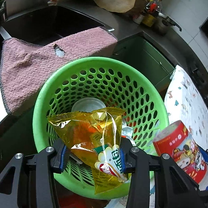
Operator: the camera and the white lid-like disc near <88, 104> less than 5.8 inches apart?
Robot: no
Operator: The pink cloth near <39, 62> — depth?
Robot: 7.3 inches
Operator: I want to know how far the green basket near <100, 101> is from the camera.
Robot: 12.6 inches
Operator: Estimate depth: the yellow snack wrapper near <92, 137>.
Robot: 3.3 inches
